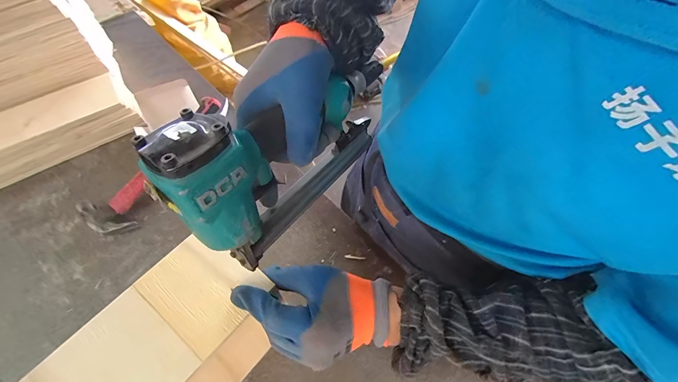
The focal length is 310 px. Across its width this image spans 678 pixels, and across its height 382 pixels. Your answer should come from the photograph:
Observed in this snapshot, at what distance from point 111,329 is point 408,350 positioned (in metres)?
0.293

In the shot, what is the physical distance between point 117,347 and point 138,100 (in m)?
0.595

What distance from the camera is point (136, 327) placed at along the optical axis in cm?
30.7

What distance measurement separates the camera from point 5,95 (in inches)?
25.40

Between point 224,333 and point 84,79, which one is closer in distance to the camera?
point 224,333

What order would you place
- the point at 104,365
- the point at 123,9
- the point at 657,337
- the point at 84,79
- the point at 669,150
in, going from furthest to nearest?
the point at 123,9, the point at 84,79, the point at 104,365, the point at 657,337, the point at 669,150

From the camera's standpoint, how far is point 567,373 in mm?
264

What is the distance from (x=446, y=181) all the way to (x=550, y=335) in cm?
16.2

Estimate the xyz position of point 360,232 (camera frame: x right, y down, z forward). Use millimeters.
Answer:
(40, 78, 583)

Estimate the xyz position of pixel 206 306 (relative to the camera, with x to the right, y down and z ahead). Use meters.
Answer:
(-0.135, 0.118, 0.316)

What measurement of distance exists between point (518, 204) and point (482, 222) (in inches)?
2.08

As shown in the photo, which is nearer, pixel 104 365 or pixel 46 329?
pixel 104 365

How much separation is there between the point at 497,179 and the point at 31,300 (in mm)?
725

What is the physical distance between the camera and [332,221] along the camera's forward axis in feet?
1.935

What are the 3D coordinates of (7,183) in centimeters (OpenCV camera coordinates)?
(-68.6, -1.6, 64.0)

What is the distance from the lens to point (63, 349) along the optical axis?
0.295 metres

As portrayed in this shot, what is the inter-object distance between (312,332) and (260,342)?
25.1cm

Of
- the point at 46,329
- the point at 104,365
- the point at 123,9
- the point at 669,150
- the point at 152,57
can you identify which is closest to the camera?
the point at 669,150

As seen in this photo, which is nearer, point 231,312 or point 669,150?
point 669,150

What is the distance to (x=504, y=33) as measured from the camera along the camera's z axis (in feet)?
0.646

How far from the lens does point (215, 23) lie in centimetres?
163.5

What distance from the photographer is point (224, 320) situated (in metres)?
0.310

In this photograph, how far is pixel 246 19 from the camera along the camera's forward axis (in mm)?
2219
